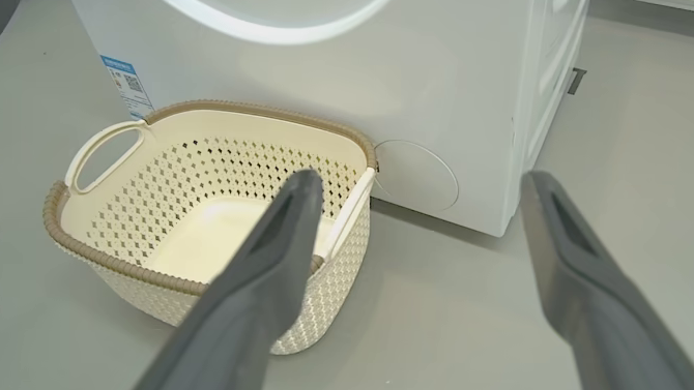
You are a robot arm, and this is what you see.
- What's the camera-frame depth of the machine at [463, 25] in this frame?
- 42.2 centimeters
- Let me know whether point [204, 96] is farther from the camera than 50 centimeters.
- yes
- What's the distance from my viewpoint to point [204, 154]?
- 63.8 centimeters
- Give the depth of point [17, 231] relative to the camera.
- 72.3 centimeters
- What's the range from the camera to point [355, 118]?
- 56.0 centimeters
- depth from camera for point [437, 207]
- 59.6 centimeters
